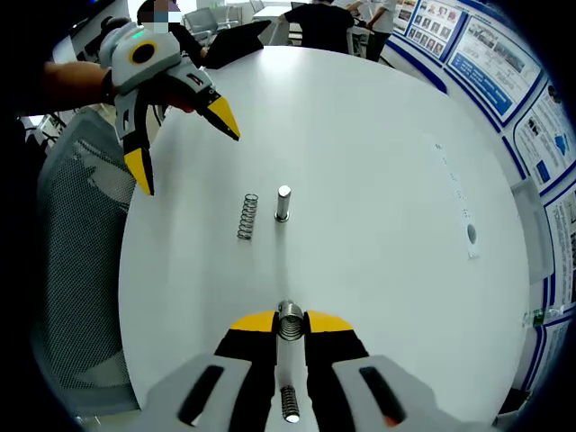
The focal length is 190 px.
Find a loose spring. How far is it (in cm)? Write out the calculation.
Pixel: (247, 216)
Endpoints: (243, 240), (252, 194)
Span in the image = sqrt((252 - 243)^2 + (240 - 194)^2) = 47 px
Physical span ≈ 5.6 cm
Depth = focal length * physical span / span in the image = 190 * 5.6 / 47 = 22.6 cm
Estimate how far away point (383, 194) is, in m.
0.246
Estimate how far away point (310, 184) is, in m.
0.239
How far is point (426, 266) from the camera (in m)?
0.213
